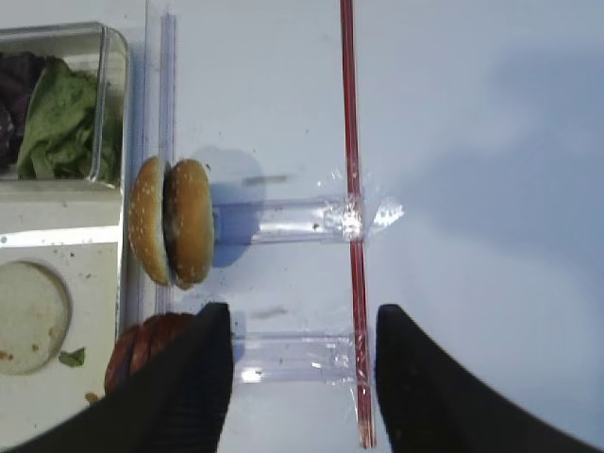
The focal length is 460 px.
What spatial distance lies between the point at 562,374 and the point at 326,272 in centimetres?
19.0

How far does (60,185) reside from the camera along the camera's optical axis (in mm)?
405

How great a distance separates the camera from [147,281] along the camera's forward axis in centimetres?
39.6

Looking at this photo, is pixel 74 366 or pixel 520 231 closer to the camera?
pixel 520 231

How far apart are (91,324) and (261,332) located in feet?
1.154

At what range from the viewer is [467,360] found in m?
0.353

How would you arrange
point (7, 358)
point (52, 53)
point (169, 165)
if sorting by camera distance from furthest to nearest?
point (52, 53)
point (7, 358)
point (169, 165)

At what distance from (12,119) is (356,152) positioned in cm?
30.1

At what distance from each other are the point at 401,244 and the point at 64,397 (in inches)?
12.16

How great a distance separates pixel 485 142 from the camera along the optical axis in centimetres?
37.7

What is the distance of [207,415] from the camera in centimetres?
7.0

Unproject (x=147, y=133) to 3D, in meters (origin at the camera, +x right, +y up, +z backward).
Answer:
(-0.142, 0.072, -0.420)

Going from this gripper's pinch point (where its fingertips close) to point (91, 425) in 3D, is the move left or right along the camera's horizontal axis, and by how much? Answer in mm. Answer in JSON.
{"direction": "left", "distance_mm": 31}

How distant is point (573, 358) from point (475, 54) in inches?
9.89

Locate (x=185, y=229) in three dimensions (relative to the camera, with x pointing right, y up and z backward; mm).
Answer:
(-82, -12, -316)

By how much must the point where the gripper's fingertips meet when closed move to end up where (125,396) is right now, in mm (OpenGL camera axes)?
(-29, 3, 44)

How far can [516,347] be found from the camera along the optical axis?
350 mm

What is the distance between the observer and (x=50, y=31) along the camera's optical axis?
40.9cm

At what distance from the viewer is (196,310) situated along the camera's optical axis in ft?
1.275

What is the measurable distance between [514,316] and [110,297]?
12.97 inches

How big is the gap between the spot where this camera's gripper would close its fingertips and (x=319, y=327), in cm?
25.9

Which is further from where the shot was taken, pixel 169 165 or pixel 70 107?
pixel 70 107

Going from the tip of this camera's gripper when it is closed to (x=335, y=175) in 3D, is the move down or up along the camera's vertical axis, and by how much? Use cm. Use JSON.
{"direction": "up", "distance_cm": 6.5}

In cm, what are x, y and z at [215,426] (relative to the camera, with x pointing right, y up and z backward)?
(-1.3, -3.1, -6.7)

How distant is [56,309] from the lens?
0.390 m

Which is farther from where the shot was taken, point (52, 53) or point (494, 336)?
point (52, 53)

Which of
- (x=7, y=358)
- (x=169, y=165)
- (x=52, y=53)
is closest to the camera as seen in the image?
(x=169, y=165)
